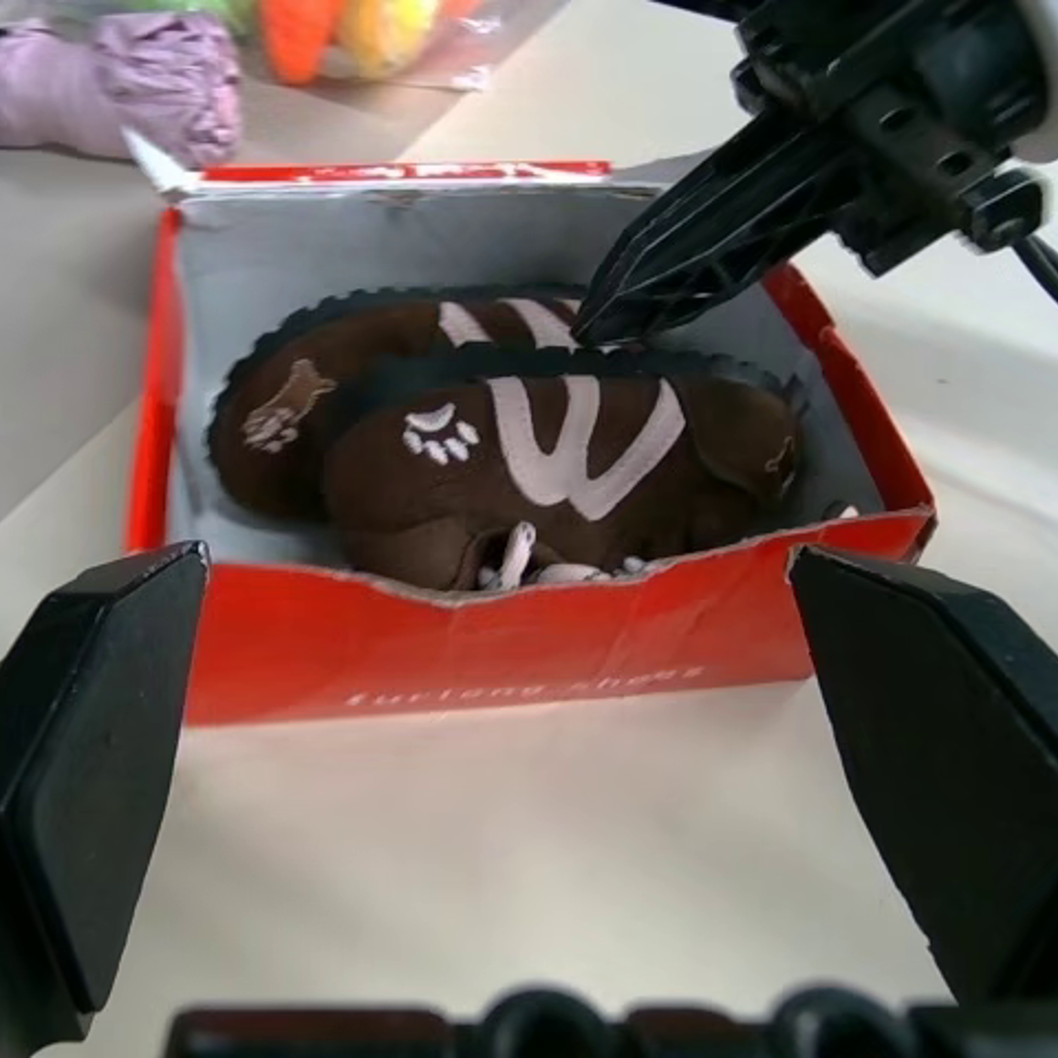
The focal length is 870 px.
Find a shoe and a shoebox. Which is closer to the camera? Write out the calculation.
Shoe: pixel (574, 474), depth ~ 22.8 cm
Shoebox: pixel (408, 225), depth ~ 29.5 cm
Depths: 22.8 < 29.5
Answer: shoe
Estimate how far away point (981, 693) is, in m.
0.068
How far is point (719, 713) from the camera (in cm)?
26.3
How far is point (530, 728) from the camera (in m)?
0.258
